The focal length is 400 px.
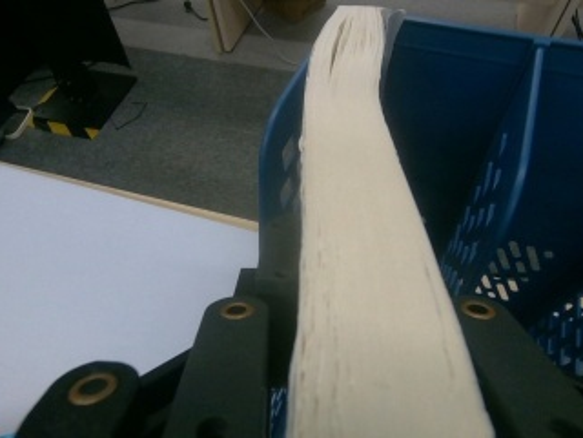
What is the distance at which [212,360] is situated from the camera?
6.2cm

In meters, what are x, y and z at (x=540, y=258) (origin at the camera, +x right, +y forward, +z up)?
(0.164, 0.257, -0.026)

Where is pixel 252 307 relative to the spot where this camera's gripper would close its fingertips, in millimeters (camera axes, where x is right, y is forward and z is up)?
(-18, -35, -11)

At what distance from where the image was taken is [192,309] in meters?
0.394

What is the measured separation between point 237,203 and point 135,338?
0.856 metres

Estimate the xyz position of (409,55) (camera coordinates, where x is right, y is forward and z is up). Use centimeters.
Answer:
(5.2, 17.4, 7.2)

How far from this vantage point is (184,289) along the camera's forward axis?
0.406 meters

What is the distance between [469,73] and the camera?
0.171 metres

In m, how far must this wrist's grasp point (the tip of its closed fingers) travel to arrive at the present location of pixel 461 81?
0.113

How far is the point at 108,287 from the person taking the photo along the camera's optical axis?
0.414m

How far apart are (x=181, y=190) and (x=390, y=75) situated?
1148 millimetres

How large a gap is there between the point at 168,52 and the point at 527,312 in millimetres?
1708

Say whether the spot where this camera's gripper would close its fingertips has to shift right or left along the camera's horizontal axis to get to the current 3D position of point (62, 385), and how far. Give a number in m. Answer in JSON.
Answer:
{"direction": "left", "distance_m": 0.045}

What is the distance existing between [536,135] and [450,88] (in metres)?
0.047

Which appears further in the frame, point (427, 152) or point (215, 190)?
point (215, 190)

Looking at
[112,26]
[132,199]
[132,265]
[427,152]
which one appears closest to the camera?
[427,152]

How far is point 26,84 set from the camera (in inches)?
58.89

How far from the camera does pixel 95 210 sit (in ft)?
1.534

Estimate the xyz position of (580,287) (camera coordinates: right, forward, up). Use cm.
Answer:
(17.5, 23.6, -4.1)

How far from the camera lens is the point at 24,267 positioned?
433mm

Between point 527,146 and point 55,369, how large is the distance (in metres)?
0.421

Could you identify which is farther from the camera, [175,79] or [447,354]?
[175,79]

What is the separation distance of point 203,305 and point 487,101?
1.027 ft

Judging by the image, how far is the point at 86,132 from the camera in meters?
1.427

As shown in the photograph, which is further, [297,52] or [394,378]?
[297,52]

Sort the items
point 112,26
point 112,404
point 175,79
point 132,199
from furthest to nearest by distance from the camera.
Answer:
point 175,79
point 112,26
point 132,199
point 112,404

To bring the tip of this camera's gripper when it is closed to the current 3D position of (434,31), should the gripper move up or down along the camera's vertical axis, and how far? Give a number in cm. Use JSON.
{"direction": "up", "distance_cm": 8.4}
